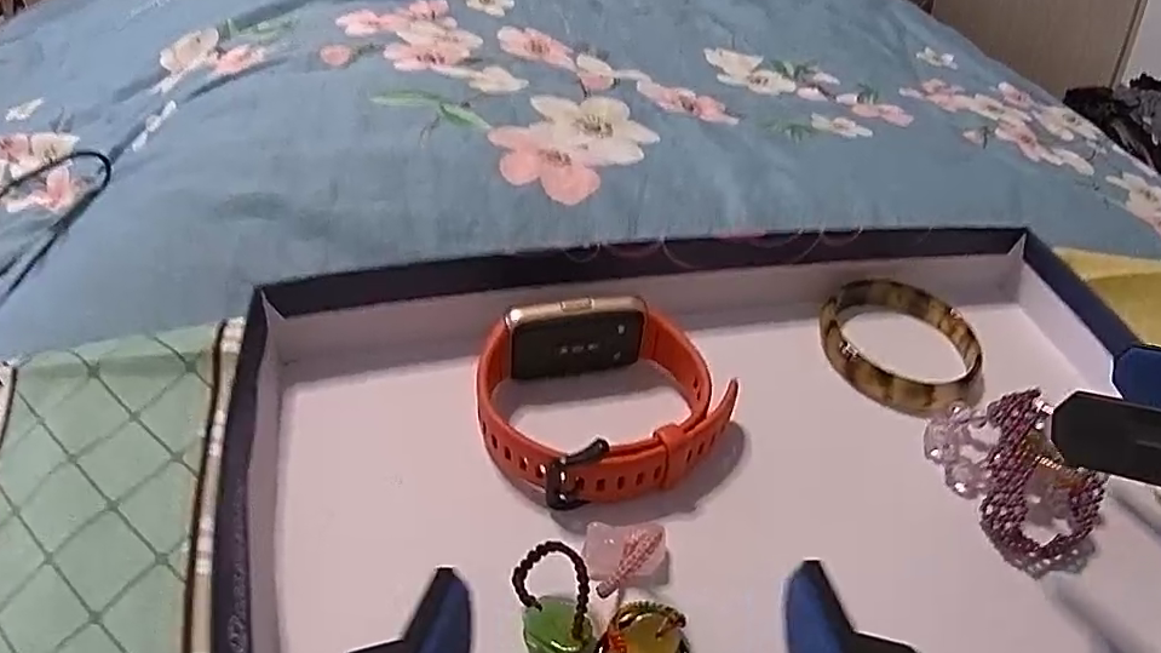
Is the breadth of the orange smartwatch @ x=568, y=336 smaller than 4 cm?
no
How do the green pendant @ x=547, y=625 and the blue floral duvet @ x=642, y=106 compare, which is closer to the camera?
green pendant
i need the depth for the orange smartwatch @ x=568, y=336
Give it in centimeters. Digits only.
21.8
